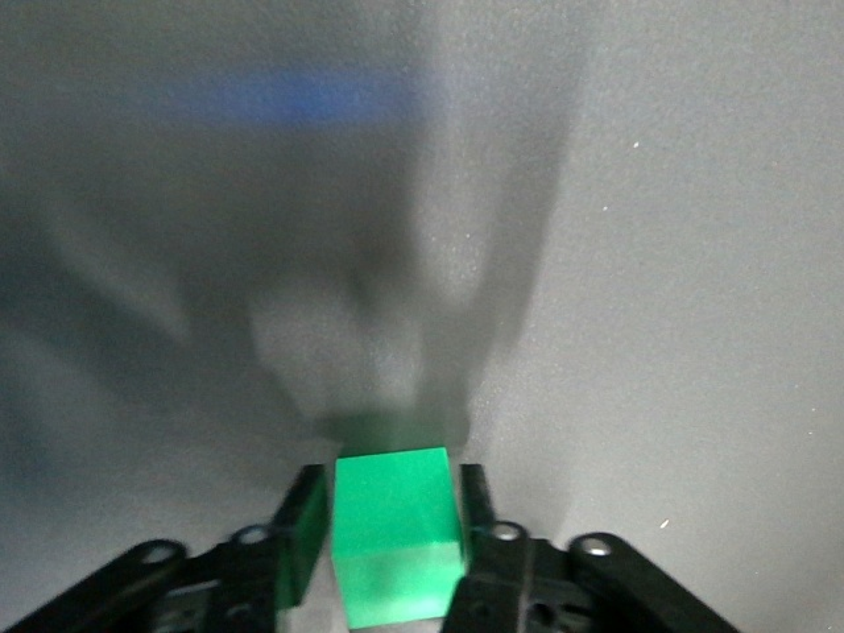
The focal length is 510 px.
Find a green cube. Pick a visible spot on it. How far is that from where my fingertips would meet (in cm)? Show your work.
Where the fingertips would meet: at (394, 515), depth ≈ 16.4 cm
Green cube: at (397, 553), depth ≈ 12.8 cm
Forward = object depth - fingertip depth = 12.8 - 16.4 = -3.6 cm
Right of the fingertips ≈ 0.3 cm
Down from the fingertips ≈ -0.4 cm
Distance = √(forward² + right² + down²) = √((-3.6)² + 0.3² + (-0.4)²) = 3.6 cm
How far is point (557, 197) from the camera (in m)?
0.118
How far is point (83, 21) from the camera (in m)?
0.090
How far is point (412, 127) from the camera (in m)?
0.106
